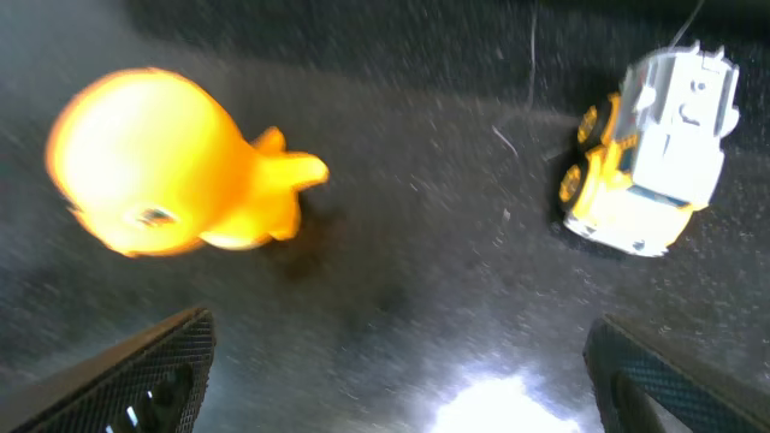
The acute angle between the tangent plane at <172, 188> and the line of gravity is 35°.
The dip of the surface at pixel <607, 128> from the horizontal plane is 79°.
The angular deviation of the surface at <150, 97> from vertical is 69°.
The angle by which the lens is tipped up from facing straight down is 16°.
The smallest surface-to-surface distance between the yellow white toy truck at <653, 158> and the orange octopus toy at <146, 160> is 5.7 inches.
